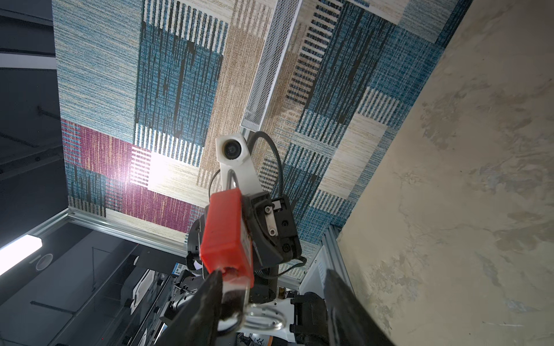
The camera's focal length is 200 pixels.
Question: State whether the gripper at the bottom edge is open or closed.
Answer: The gripper is open, with its fingers apart.

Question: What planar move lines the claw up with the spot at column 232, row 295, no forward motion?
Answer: 20 mm left / 8 mm down

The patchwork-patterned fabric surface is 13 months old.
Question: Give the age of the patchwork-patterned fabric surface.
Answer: 13 months

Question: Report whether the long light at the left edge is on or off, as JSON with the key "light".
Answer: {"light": "on"}

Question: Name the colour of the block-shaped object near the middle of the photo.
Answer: Red

